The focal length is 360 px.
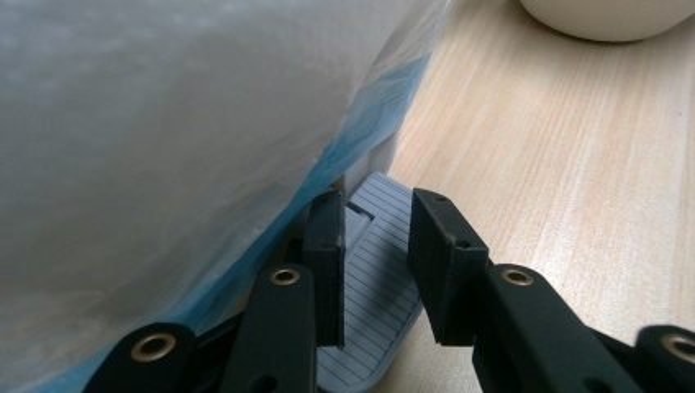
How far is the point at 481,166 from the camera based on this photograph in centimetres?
14.4

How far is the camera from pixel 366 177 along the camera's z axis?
119 mm

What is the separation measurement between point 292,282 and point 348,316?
0.030 metres

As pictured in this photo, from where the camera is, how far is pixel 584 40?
189mm

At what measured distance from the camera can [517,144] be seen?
5.88 inches

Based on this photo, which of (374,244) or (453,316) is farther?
(374,244)

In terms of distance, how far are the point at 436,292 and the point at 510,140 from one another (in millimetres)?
103

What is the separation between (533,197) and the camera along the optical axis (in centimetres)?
13.5

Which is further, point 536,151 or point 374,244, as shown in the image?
point 536,151

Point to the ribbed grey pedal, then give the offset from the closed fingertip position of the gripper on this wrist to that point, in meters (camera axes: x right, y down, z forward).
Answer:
(372,271), offset (-0.003, 0.013, -0.016)

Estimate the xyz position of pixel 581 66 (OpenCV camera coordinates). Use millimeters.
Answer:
(117, -65, 176)

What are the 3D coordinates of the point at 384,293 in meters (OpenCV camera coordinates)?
(0.010, 0.026, 0.094)

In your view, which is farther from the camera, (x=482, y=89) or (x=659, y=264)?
(x=482, y=89)

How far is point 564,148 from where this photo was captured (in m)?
0.148

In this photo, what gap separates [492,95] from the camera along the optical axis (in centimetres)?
16.7

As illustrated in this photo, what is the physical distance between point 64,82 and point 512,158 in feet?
0.482

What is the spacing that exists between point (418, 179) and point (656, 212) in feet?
0.284

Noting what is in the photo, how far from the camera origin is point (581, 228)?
127 mm

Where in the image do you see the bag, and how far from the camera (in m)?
(164, 123), 0.042 m
